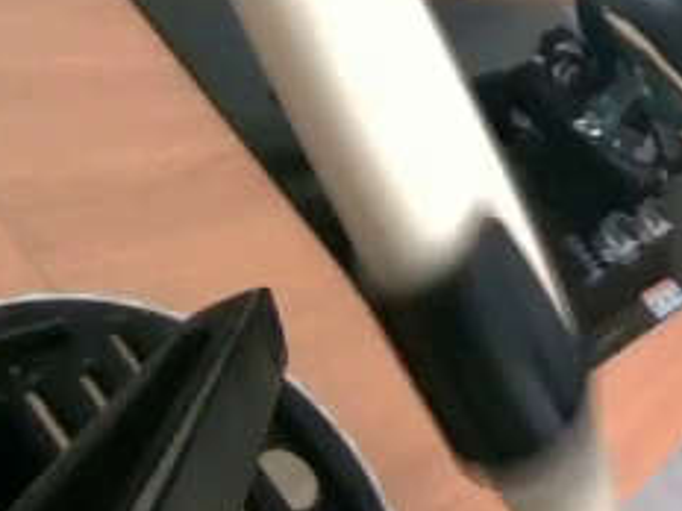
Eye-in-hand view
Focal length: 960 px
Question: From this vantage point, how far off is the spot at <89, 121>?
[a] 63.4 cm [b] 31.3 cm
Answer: a

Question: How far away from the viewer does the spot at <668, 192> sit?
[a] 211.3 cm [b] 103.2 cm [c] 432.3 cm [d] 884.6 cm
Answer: b

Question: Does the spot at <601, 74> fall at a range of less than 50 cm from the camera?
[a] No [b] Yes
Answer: a

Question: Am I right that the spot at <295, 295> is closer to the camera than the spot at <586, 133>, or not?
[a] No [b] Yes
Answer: b

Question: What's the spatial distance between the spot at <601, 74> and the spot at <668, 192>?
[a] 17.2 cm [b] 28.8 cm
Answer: a

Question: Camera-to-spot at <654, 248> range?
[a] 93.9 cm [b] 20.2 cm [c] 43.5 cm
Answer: a

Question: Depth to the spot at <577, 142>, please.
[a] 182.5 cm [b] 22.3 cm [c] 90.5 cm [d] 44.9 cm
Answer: c

